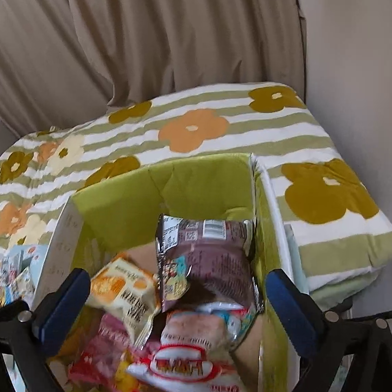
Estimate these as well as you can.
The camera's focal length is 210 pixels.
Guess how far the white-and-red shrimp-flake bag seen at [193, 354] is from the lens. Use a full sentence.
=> In camera coordinates, the white-and-red shrimp-flake bag seen at [193, 354] has a depth of 12.6 centimetres.
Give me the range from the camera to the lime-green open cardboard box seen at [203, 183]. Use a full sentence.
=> The lime-green open cardboard box seen at [203, 183] is at a depth of 22.8 centimetres.
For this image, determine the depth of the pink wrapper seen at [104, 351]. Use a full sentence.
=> The camera sees the pink wrapper seen at [104, 351] at a depth of 15.2 centimetres.
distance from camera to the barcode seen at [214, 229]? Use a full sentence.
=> In this image, the depth of the barcode seen at [214, 229] is roughly 20.5 centimetres.
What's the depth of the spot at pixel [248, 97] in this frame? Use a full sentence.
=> The z-distance from the camera to the spot at pixel [248, 97] is 80.4 centimetres.
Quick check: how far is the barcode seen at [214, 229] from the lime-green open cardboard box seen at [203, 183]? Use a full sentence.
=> As the crow flies, the barcode seen at [214, 229] to the lime-green open cardboard box seen at [203, 183] is 5.3 centimetres.
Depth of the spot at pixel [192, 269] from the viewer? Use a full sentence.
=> The spot at pixel [192, 269] is at a depth of 17.8 centimetres.
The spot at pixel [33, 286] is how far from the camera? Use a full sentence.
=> The depth of the spot at pixel [33, 286] is 21.7 centimetres.
